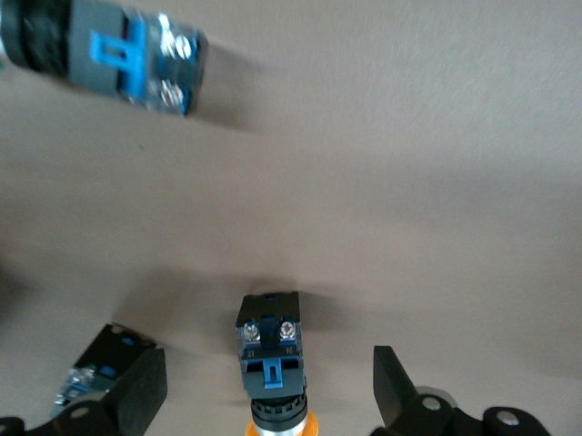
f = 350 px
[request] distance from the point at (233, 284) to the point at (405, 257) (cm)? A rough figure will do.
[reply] The point at (233, 284) and the point at (405, 257) are 9 cm apart.
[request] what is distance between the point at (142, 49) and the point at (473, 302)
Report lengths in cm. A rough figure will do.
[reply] The real-world distance between the point at (142, 49) and the point at (473, 302) is approximately 20 cm.
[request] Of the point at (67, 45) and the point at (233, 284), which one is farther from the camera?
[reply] Checking the point at (233, 284) against the point at (67, 45), the farther from the camera turns out to be the point at (233, 284).
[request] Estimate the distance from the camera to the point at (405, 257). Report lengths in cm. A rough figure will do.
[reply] The point at (405, 257) lies at roughly 18 cm from the camera.
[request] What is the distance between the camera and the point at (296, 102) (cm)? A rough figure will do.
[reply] The point at (296, 102) lies at roughly 15 cm from the camera.
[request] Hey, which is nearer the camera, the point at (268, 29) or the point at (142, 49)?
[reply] Comparing how far the point at (268, 29) and the point at (142, 49) are from the camera, the nearer is the point at (142, 49).
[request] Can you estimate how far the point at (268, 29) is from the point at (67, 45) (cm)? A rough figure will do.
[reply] distance from the point at (67, 45) to the point at (268, 29) is roughly 7 cm
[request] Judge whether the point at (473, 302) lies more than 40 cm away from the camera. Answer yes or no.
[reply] no
